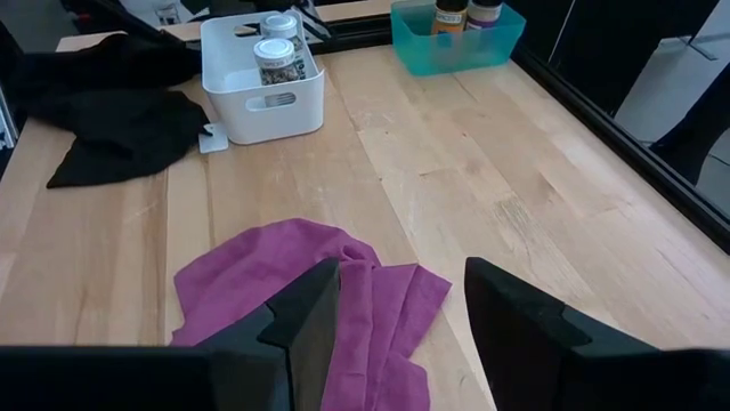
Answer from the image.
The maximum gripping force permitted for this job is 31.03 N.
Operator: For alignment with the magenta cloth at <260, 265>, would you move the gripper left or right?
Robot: left
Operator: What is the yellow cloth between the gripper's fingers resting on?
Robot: The cloth between the gripper's fingers is purple rather than yellow, and it rests on a wooden surface.
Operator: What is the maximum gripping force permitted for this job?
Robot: The maximum permitted gripping force is 31.03 N.
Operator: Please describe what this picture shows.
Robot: A black two-fingered gripper is positioned over a purple cloth on a light wooden surface, with a black cloth, a white basket holding jars and a teal container holding bottles further back.
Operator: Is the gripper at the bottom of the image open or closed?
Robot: The gripper is open.
